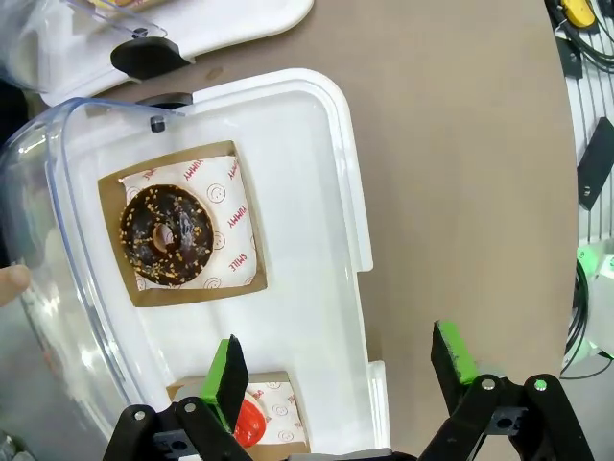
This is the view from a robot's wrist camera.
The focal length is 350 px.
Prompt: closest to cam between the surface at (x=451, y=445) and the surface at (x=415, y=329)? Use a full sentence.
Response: In this photo, of the surface at (x=451, y=445) and the surface at (x=415, y=329), the one closer to the camera is the surface at (x=451, y=445).

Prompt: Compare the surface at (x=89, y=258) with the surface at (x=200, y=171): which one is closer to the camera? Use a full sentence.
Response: Of the surface at (x=89, y=258) and the surface at (x=200, y=171), nearest the camera position is the surface at (x=200, y=171).

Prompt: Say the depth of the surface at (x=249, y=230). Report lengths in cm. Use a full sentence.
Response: The estimated depth of the surface at (x=249, y=230) from the camera is 31.3 cm.

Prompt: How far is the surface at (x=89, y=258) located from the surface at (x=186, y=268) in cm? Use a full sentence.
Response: A straight line from the surface at (x=89, y=258) to the surface at (x=186, y=268) would be 13.5 cm long.

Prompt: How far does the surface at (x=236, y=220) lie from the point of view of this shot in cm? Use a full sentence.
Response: The surface at (x=236, y=220) appears at a camera distance of 31.0 cm.

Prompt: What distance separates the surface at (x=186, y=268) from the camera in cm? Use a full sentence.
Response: Measured from the camera, the surface at (x=186, y=268) is 29.8 cm away.

